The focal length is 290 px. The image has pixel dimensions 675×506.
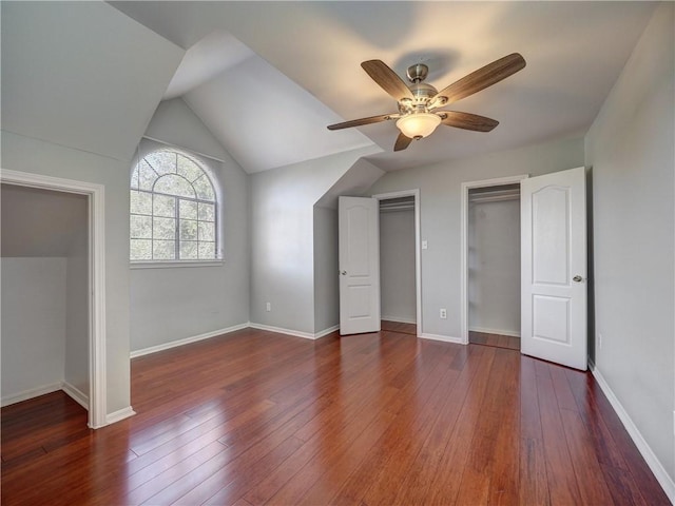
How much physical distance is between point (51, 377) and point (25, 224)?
4.57 feet

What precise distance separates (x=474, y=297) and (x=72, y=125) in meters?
4.68

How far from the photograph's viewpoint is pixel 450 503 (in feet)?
4.50

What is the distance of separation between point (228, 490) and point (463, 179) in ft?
12.4

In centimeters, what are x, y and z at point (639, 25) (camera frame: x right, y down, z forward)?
(164, -123, 158)

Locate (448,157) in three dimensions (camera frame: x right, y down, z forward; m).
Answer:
(1.42, -1.21, 3.70)

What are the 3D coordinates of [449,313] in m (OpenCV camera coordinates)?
(1.48, 0.80, 3.82)

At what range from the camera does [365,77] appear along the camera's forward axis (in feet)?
6.68

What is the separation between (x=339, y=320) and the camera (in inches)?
180

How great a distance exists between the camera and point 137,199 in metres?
3.44

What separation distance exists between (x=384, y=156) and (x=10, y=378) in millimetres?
4114

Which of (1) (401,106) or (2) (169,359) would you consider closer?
(1) (401,106)

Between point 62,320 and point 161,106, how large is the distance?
262cm

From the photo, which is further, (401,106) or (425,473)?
(401,106)

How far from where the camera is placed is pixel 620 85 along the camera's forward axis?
202 centimetres

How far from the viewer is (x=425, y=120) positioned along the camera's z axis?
1884 millimetres

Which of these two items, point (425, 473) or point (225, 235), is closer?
point (425, 473)

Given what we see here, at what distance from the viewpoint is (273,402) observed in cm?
232

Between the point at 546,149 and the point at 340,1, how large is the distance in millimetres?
2995

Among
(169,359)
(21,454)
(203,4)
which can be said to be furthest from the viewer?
(169,359)

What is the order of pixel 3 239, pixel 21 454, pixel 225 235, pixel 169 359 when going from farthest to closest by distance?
1. pixel 225 235
2. pixel 169 359
3. pixel 3 239
4. pixel 21 454

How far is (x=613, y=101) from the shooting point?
7.17ft

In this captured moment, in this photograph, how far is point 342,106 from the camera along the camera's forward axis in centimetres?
249
